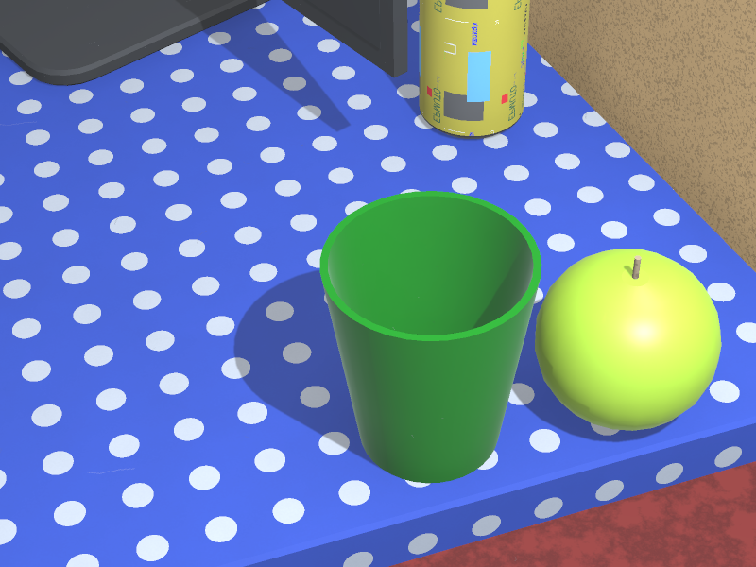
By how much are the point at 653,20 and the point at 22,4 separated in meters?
0.354

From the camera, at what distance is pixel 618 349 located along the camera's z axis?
0.574m

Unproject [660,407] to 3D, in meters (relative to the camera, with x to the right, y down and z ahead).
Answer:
(0.109, 0.048, 0.584)

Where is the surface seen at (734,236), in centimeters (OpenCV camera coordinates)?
(16.3, -2.1, 69.2)

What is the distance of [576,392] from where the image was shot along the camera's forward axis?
23.18 inches

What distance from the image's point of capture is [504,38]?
2.356ft

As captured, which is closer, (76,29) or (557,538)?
(76,29)

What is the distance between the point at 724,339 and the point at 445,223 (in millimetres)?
146

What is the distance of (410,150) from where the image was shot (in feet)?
2.474

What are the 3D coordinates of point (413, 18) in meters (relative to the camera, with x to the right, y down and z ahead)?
(0.020, -0.146, 0.839)

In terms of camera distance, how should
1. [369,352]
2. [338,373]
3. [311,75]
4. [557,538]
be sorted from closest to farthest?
[369,352]
[338,373]
[311,75]
[557,538]

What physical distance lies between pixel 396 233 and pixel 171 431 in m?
0.125

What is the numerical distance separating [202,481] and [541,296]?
17.6 cm

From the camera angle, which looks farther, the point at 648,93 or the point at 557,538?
the point at 557,538

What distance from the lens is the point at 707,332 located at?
1.918ft

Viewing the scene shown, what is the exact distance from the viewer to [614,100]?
0.754m

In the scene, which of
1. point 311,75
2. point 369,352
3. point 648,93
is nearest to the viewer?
point 369,352

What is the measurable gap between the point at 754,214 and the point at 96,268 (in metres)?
0.297

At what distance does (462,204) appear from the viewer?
58.5 centimetres

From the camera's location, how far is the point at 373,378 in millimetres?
557

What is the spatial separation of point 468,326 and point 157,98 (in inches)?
10.11

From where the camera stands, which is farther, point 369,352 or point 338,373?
point 338,373

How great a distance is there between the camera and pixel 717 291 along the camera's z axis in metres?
0.677
